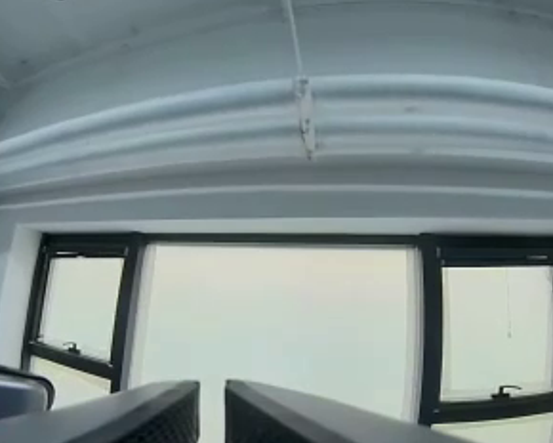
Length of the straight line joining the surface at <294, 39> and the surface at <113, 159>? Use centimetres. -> About 112.7 centimetres, straight-line.
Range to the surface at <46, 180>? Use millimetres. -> 1347 millimetres, roughly.
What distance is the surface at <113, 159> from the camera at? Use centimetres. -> Somewhere near 120.9 centimetres.
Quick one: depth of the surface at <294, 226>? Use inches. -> The camera is 57.0 inches from the surface at <294, 226>.
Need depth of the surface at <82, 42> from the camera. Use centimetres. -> The surface at <82, 42> sits about 179.5 centimetres away.
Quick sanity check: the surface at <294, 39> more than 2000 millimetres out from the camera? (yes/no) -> no
